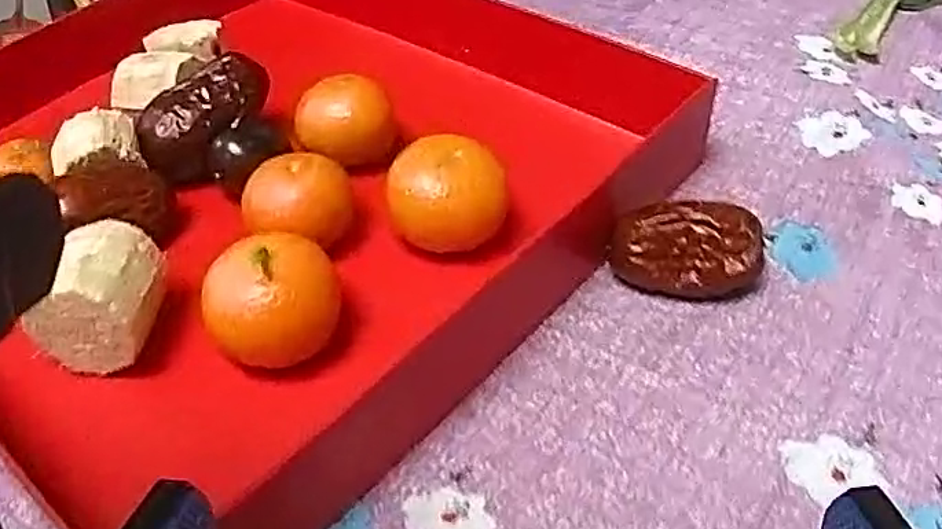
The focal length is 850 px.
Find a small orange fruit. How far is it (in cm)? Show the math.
Position in the image: (447, 182)
Edge pixels: (447, 133), (447, 253)
Span in pixels = 253 - 133 = 120 px
Actual span ≈ 3.5 cm
Distance = focal length * actual span / span in pixels = 850 * 3.5 / 120 = 24.8 cm
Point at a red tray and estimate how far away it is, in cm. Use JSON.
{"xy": [593, 125], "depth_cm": 30.8}
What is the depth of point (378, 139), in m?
0.275
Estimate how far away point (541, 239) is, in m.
0.212
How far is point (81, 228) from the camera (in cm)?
21.3
